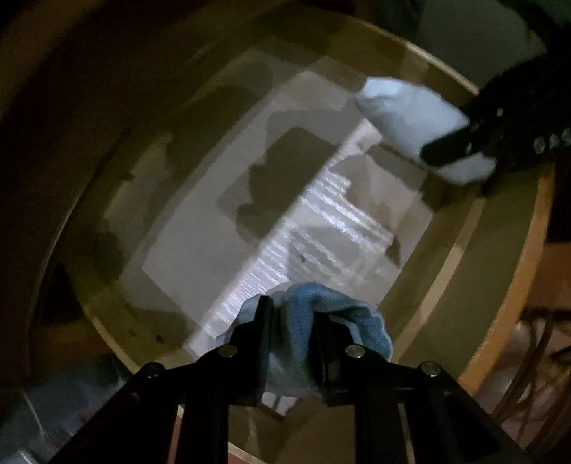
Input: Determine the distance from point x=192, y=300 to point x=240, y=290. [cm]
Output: 4.6 centimetres
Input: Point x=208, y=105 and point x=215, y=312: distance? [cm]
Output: 21.2 centimetres
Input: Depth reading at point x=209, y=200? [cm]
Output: 21.9 centimetres
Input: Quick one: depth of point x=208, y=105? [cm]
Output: 23.9 centimetres
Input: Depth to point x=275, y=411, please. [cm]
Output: 17.1 centimetres
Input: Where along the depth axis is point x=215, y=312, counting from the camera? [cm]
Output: 19.9 centimetres
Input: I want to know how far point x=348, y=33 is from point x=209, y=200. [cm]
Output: 24.5 centimetres
